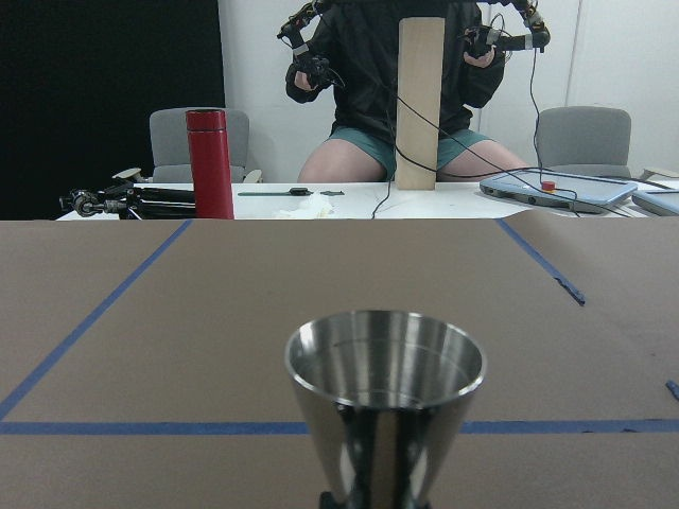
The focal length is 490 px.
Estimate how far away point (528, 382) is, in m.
0.314
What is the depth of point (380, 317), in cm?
15.6
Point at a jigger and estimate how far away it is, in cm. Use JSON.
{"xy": [385, 381], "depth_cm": 15.6}
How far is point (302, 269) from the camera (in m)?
0.490
